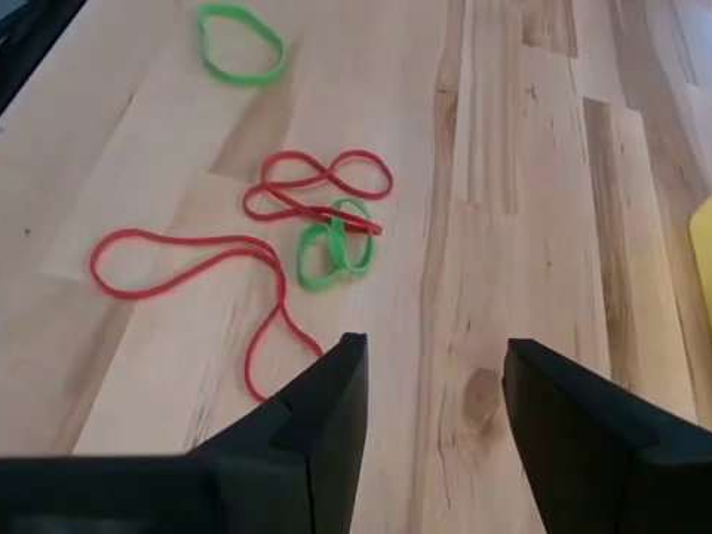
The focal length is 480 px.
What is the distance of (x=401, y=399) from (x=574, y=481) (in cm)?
13.8

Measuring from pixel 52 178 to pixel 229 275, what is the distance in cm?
9.6

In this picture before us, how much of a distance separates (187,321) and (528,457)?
16.1 centimetres

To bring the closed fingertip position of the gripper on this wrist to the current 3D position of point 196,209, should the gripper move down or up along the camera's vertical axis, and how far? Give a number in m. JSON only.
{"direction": "up", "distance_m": 0.046}

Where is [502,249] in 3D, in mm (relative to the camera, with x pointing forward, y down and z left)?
(249, -9, -77)

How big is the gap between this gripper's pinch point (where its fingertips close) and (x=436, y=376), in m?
0.109

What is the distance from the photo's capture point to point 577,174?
28.3 cm

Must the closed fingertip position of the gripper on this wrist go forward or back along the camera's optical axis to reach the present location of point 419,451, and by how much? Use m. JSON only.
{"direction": "forward", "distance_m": 0.087}

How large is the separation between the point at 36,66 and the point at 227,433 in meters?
0.284

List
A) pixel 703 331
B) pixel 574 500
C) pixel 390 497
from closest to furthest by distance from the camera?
pixel 574 500 → pixel 390 497 → pixel 703 331

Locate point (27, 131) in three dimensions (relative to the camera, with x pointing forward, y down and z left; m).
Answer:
(0.245, -0.066, 0.158)

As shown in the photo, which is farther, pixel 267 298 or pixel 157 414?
pixel 267 298

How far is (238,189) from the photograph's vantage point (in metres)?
0.245

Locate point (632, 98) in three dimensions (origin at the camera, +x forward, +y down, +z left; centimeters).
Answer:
(32.6, -12.0, -19.7)

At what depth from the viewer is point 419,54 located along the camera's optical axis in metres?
0.315

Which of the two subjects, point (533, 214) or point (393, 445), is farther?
point (533, 214)

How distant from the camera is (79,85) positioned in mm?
263

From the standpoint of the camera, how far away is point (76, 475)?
37 millimetres

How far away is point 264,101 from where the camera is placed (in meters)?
0.276

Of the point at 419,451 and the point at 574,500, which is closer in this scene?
the point at 574,500

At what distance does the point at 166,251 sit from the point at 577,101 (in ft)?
0.899

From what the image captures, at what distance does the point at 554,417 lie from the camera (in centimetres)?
7.6

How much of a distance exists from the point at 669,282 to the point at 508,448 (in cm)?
14.0

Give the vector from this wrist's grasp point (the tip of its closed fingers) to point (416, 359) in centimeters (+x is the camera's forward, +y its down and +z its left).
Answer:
(10.6, 2.3, -0.7)

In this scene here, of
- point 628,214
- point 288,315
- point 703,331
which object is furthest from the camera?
point 628,214

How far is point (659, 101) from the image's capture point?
0.329 meters

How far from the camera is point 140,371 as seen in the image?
0.198 metres
